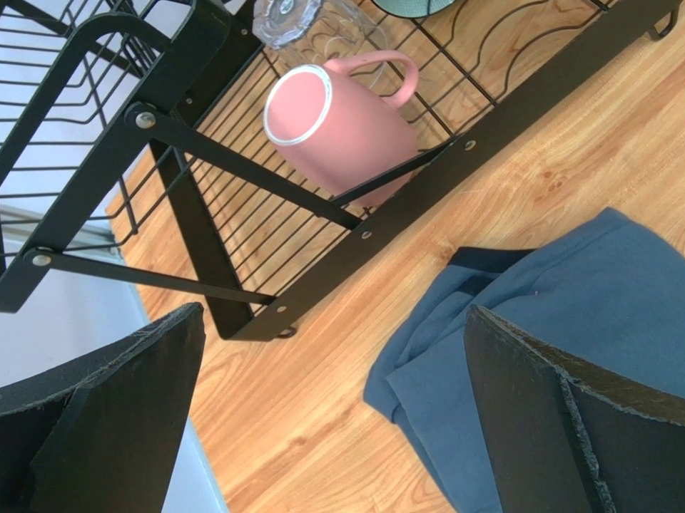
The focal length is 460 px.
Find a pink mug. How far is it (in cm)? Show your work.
Pixel: (340, 134)
Endpoints: (333, 59), (358, 184)
Size in pixels = sqrt((358 - 333)^2 + (184 - 59)^2) = 127 px
Physical size: about 8.5 cm
Depth = focal length * physical size / size in pixels = 460 * 8.5 / 127 = 30.8 cm
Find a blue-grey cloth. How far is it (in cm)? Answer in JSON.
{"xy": [578, 291], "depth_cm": 27.4}
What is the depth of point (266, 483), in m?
0.43
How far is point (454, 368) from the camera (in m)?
0.32
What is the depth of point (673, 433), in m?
0.06
